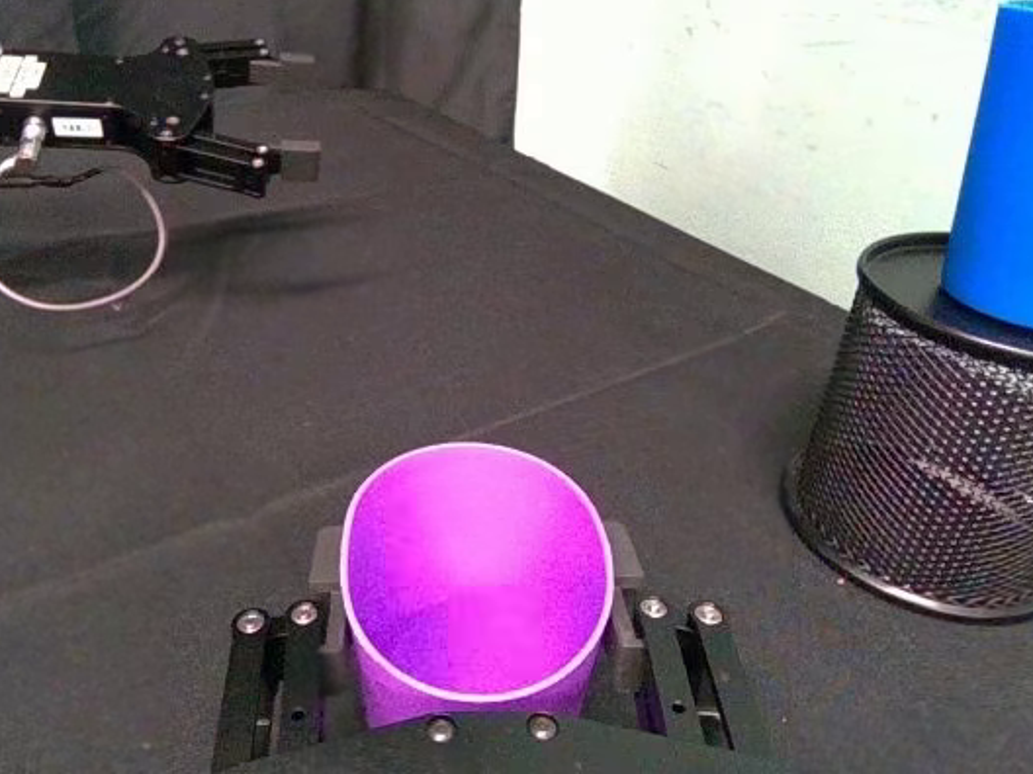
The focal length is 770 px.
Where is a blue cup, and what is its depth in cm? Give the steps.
Location: (1002, 169)
Edge pixels: (992, 30), (992, 317)
Size in pixels = 317 - 30 = 287 px
True size: about 8.0 cm
Depth = focal length * true size / size in pixels = 770 * 8.0 / 287 = 21.5 cm
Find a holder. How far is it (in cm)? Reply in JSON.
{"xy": [938, 462], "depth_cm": 22.5}
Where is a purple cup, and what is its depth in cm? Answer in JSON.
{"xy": [474, 577], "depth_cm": 17.6}
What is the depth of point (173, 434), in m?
0.320
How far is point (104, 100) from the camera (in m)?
0.349
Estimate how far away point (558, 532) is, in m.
0.163
